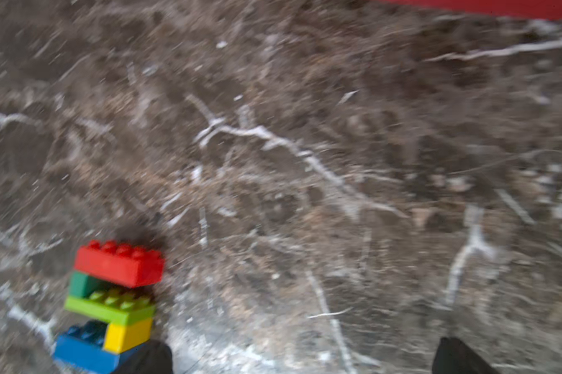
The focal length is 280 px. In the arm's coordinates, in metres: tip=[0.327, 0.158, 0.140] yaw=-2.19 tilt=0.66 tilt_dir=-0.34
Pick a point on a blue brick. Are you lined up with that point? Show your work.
Blue brick: at (83, 354)
Spot straight below the gripper: (340, 293)
Error right in the picture ≈ -0.204 m
Error up in the picture ≈ -0.048 m
Picture right, in the arm's axes = (cos(yaw), sin(yaw)) = (cos(-2.19), sin(-2.19)) = (-0.580, -0.814)
Picture up, in the arm's axes = (-sin(yaw), cos(yaw)) = (0.814, -0.580)
Move = error right × picture right + error up × picture up = -0.204 × (-0.580, -0.814) + (-0.048) × (0.814, -0.580) = (0.079, 0.194) m
Target = tip + move = (0.327, 0.158) + (0.079, 0.194) = (0.406, 0.352) m
Distance to move = √(0.079² + 0.194²) = 0.209 m
Lined up (within 0.02 m)? 0.209 ≥ 0.02, so no
